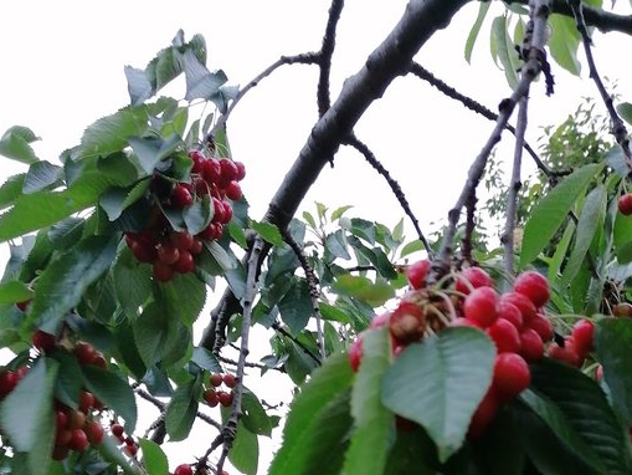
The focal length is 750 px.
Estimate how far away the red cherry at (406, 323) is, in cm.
43.5
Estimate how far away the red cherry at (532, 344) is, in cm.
47.0
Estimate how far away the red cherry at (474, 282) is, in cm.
50.6
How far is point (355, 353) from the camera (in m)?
0.451
